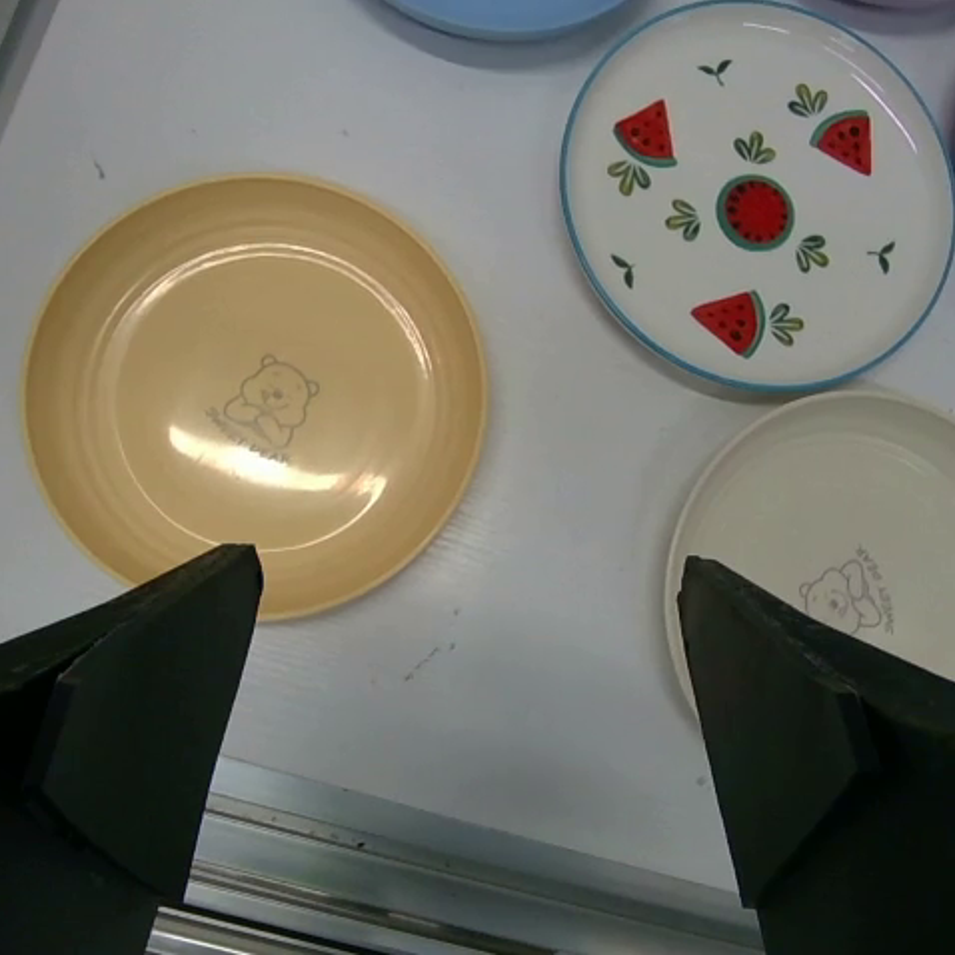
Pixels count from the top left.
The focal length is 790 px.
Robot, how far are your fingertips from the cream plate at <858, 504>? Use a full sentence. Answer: The cream plate at <858, 504> is located 11.9 inches from the end effector's fingertips.
